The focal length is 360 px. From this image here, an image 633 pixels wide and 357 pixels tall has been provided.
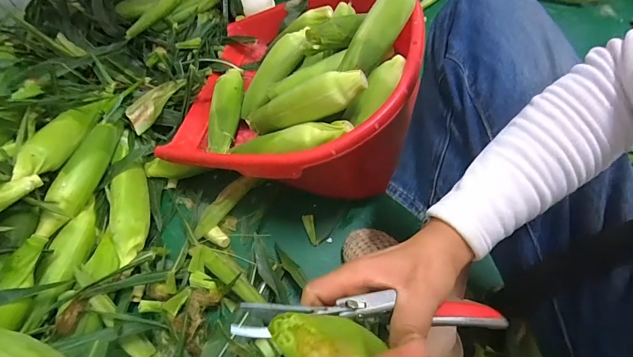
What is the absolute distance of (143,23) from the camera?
2.763 feet

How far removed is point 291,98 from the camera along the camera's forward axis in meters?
0.50

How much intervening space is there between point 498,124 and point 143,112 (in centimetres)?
60.7

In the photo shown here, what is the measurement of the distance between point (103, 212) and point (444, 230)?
0.57m

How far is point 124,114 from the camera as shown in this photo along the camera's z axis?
0.67 m

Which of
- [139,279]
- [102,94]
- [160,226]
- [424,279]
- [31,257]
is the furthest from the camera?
[102,94]

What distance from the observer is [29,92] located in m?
0.63

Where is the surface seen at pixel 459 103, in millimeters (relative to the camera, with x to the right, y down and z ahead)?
(146, -77, 363)

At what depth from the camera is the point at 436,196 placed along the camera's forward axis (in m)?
0.41

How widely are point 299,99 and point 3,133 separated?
51.0 cm

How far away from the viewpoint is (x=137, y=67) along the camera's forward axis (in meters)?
0.86

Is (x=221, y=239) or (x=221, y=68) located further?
(x=221, y=68)

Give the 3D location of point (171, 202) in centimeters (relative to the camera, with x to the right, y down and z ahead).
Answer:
(-27.6, 4.5, 67.5)

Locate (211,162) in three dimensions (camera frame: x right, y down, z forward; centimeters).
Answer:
(-16.4, -2.6, 55.3)

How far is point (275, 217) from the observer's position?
25.57 inches

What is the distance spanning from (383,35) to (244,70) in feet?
1.21

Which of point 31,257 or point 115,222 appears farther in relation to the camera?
point 115,222

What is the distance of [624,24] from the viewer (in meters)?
1.03

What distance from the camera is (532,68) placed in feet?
1.16

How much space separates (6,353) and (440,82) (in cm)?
59.9

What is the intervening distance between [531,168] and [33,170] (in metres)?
0.65

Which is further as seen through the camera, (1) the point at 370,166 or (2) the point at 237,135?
(2) the point at 237,135

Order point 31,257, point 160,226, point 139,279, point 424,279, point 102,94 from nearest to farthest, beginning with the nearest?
point 424,279
point 31,257
point 139,279
point 160,226
point 102,94
